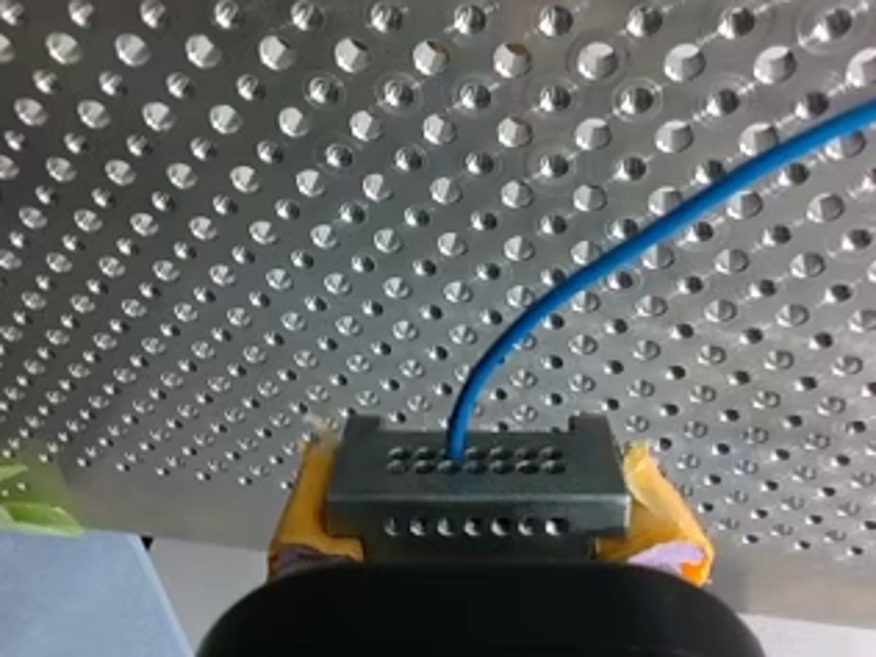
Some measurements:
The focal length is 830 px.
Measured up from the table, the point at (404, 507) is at 13.0 cm.
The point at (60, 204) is 0.0 cm above the table.
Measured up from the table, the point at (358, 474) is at 12.6 cm.
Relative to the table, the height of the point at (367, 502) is 13.0 cm.
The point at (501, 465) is 12.0 cm above the table.
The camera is 18.6 cm above the table.
